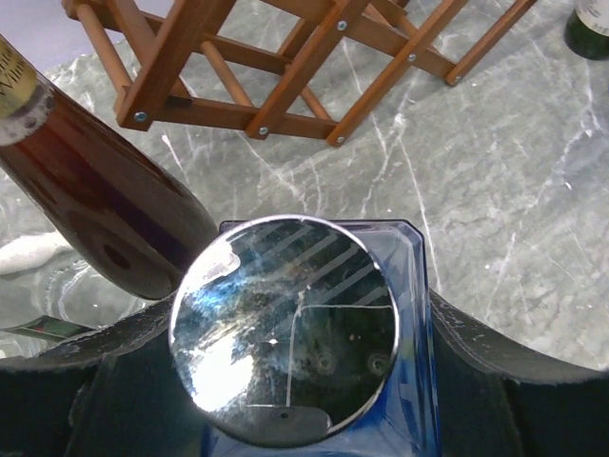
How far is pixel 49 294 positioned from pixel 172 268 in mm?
217

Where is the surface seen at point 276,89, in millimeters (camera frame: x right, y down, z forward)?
(-22, -109, 326)

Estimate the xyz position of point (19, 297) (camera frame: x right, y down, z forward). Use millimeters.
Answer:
(-178, 43, 268)

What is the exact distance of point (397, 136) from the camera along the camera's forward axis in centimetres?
43.8

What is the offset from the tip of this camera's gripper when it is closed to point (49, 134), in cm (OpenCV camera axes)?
(-9.9, -5.3, 0.9)

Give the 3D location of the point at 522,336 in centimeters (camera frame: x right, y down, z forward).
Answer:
(19.3, 9.5, 34.8)

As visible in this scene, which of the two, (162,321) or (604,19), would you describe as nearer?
(162,321)

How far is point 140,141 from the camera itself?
0.46 meters

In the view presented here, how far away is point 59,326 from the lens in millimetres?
292

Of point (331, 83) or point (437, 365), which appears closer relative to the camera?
point (437, 365)

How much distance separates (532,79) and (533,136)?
0.264 feet

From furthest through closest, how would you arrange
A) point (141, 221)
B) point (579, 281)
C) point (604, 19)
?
point (604, 19) → point (579, 281) → point (141, 221)

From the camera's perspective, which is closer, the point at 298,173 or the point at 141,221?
the point at 141,221

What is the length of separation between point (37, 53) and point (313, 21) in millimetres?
385

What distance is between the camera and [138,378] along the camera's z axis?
0.08 m

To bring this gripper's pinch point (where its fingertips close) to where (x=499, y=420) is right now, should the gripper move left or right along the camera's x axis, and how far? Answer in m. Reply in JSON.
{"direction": "right", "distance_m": 0.023}

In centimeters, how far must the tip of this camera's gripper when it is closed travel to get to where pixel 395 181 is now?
28.9

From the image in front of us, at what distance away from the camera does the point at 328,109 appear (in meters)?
0.46

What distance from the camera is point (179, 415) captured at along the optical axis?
96 mm

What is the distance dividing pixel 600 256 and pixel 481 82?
228 millimetres

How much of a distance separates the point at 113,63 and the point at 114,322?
223 mm

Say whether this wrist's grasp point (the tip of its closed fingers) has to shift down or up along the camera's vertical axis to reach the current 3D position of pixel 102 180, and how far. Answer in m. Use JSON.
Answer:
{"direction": "up", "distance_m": 0.039}

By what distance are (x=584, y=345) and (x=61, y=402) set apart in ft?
1.33

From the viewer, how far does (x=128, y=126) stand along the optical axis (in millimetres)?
276

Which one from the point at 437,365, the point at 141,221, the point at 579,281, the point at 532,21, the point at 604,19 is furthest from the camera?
the point at 532,21

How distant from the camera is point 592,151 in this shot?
41.4cm

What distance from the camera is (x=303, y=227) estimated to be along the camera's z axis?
98 millimetres
